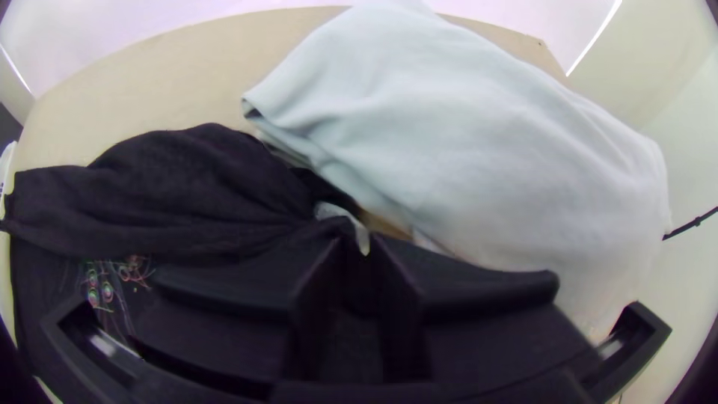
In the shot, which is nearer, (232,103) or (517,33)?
(232,103)

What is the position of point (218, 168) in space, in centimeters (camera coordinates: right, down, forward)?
(-8.5, -0.2, 13.8)

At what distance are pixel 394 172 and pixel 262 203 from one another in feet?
0.26

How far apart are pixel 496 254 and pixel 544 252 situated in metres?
0.03

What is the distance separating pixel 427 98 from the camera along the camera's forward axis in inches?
4.75

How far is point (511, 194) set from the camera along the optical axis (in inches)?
4.05

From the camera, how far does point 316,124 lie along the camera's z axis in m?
0.13

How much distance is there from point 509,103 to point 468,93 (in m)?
0.02

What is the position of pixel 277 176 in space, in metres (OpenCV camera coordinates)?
(-0.049, 0.003, 0.149)

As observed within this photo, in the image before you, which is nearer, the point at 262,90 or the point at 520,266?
the point at 520,266

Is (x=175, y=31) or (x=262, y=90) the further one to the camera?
(x=175, y=31)

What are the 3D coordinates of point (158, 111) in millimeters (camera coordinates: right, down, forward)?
(-209, -63, 201)

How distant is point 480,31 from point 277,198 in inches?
13.04

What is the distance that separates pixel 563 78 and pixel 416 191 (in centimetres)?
35.1

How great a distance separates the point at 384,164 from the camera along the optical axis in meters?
0.12

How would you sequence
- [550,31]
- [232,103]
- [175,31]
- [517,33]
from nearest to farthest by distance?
[232,103] < [175,31] < [517,33] < [550,31]

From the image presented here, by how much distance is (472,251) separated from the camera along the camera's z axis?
0.347ft

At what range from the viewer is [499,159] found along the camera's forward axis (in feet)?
0.35

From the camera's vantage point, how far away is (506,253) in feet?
0.33

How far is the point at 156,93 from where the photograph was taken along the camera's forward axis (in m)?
0.21

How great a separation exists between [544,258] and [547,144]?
5.8 cm

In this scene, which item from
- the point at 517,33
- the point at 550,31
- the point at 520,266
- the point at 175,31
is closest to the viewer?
the point at 520,266

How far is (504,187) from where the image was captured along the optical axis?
0.10 meters
